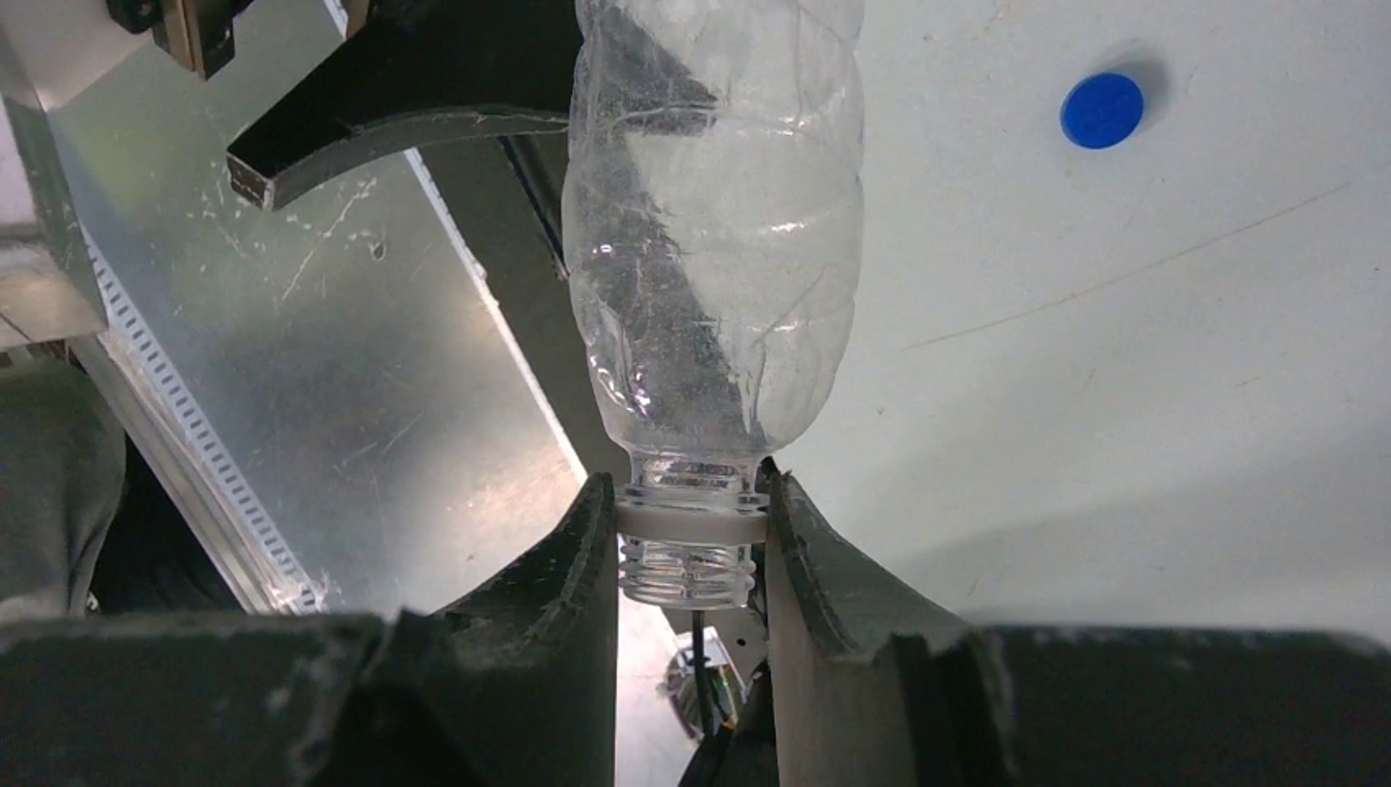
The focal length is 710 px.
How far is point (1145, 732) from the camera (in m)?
0.031
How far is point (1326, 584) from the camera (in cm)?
33.8
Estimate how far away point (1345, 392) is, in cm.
30.7
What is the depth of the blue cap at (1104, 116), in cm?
29.6
